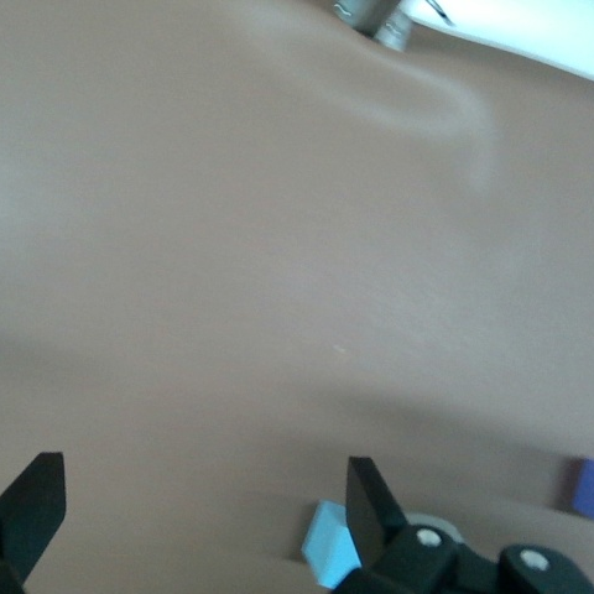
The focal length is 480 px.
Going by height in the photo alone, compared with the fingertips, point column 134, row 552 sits lower.
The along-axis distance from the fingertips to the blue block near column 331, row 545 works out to 27 cm.
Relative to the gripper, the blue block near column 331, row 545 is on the right.
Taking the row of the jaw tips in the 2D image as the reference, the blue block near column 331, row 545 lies below it.
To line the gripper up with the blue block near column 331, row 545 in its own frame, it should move 10 cm to the right and 19 cm down.
